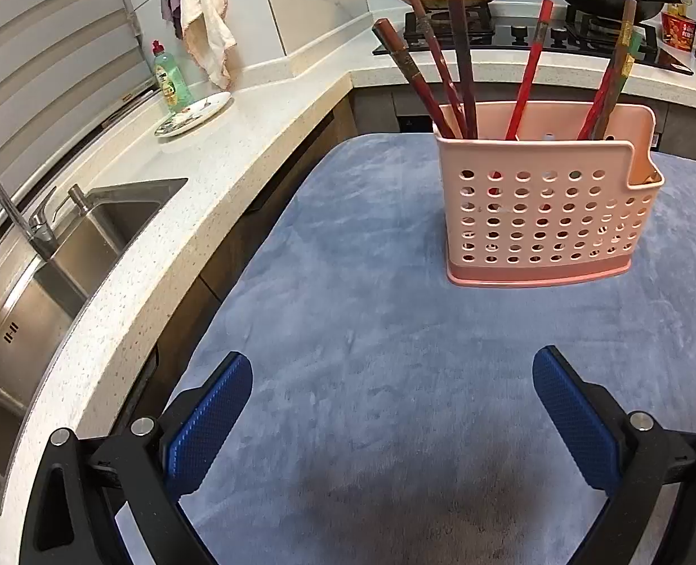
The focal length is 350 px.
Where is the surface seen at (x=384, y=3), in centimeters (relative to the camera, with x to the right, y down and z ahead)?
(9.8, -96.4, 91.4)

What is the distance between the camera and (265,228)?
480mm

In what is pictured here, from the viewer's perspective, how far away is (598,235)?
0.224 metres

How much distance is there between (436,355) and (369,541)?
0.154 m

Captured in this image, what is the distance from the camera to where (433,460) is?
215mm

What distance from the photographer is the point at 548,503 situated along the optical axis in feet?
0.555

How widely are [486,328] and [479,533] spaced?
0.165 metres

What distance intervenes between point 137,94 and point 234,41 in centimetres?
39.0

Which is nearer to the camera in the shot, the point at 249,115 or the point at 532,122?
the point at 532,122

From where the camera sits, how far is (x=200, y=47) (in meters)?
0.624

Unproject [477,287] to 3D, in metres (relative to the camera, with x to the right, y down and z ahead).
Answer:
(0.115, 0.006, 0.293)

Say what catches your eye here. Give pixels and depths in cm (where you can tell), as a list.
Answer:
- pink perforated utensil basket (543,216): 22.0 cm
- sink (50,278)
- grey-blue mat (388,334): 28.9 cm
- dish soap bottle (166,79): 71.5 cm

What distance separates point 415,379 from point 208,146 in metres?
0.506

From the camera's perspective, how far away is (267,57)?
65.1 centimetres

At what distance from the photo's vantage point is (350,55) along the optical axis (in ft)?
2.326

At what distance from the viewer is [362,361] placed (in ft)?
0.916
